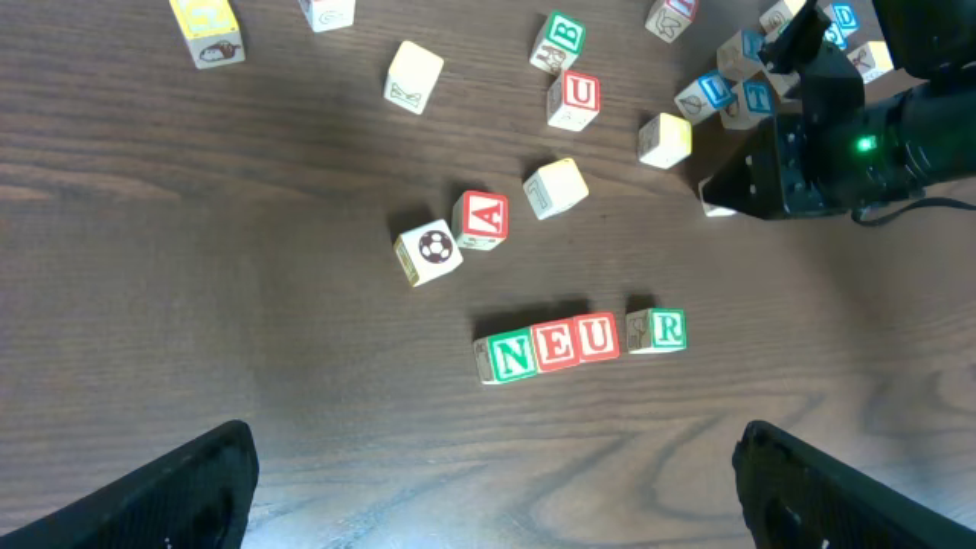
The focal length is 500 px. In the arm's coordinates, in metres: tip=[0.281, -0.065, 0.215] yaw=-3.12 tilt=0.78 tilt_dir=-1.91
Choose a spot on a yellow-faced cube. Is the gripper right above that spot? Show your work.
Yellow-faced cube: at (665, 134)
Spot straight below the gripper: (365, 420)
Gap right in the image ≈ 0.208 m
Gap up in the image ≈ 0.215 m
Image right, in the arm's axes = (cos(yaw), sin(yaw)) = (cos(-3.12), sin(-3.12)) = (-1.000, -0.022)
Image up, in the arm's axes = (-sin(yaw), cos(yaw)) = (0.022, -1.000)
Move = gap right * image right + gap up * image up = 0.208 * (-1.000, -0.022) + 0.215 * (0.022, -1.000) = (-0.203, -0.220) m
Goal = tip + move = (0.281, -0.065) + (-0.203, -0.220) = (0.078, -0.285) m
Length of the move = sqrt((-0.203)^2 + (-0.220)^2) = 0.299 m
Lined up (within 0.02 m)? 0.299 >= 0.02, so no
